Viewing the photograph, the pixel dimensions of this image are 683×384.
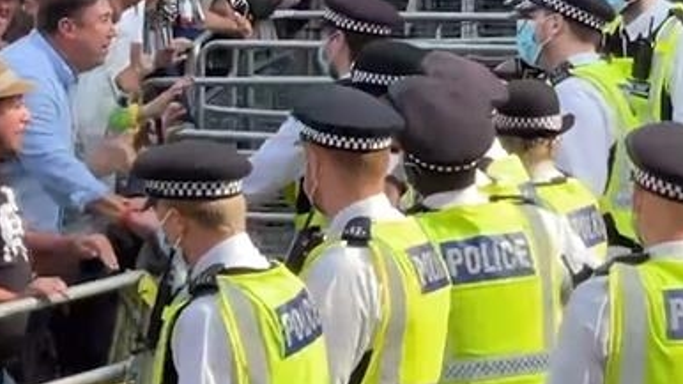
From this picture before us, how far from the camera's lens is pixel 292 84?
2511cm

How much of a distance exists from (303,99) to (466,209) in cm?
102

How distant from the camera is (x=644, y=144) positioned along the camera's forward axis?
501 inches

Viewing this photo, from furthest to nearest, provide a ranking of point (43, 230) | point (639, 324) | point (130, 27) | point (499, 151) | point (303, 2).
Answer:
point (303, 2) > point (130, 27) > point (43, 230) > point (499, 151) > point (639, 324)

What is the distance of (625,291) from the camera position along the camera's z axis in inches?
490

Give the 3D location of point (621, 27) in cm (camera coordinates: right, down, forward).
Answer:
(112, -66, 2181)

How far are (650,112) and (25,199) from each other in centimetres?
321

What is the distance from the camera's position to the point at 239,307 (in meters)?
12.3

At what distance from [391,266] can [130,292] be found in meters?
4.68

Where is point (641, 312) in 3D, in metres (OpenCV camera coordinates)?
(0.68, 0.27, 12.40)

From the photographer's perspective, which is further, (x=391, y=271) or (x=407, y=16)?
(x=407, y=16)

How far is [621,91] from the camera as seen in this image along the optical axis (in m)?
20.5

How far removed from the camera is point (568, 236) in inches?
600

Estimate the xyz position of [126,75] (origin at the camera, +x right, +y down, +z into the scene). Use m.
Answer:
(-0.89, -0.48, 22.39)

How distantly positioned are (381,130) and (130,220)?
5.50 meters

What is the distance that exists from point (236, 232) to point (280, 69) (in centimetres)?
1398

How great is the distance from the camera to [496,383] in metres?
14.7

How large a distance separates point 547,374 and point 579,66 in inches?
261

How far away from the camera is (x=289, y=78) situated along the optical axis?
82.5 feet

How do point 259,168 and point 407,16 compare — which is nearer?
point 259,168

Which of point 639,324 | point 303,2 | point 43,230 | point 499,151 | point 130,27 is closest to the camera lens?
point 639,324

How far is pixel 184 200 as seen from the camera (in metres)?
12.6
